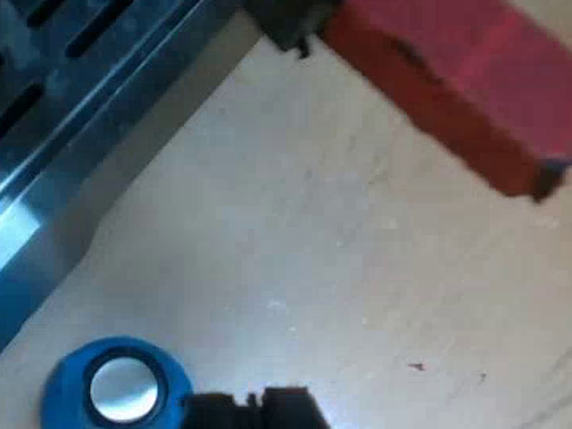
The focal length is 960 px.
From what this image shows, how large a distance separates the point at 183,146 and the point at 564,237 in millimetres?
147

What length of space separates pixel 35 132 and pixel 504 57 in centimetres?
16.7

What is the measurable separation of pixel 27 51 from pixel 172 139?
0.07 metres

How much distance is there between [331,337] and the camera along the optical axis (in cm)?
34.3

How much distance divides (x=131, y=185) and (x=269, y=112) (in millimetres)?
60

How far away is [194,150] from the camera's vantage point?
35.5 cm

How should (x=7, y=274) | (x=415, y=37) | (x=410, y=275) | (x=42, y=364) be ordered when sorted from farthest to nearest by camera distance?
(x=410, y=275)
(x=42, y=364)
(x=7, y=274)
(x=415, y=37)

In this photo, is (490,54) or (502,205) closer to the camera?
(490,54)

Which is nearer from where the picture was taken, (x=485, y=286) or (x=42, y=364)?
(x=42, y=364)

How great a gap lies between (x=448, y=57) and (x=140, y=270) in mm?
199

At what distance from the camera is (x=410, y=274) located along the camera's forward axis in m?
0.36

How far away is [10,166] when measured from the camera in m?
0.28

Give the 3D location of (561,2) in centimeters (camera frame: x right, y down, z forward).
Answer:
(11.1, -8.6, 40.5)

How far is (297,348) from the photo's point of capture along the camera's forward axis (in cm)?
33.9

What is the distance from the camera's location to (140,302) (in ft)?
1.10

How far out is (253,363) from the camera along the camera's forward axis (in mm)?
335

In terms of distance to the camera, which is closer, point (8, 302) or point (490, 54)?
point (490, 54)

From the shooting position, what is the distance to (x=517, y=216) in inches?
14.62

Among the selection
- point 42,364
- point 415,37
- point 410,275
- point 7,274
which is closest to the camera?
point 415,37

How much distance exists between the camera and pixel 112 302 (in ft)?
1.09

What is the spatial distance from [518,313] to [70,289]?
16.3 centimetres

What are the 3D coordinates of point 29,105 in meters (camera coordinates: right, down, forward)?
(-0.078, -0.033, 0.290)

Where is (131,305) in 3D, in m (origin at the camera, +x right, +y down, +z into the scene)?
(-0.054, 0.032, 0.333)
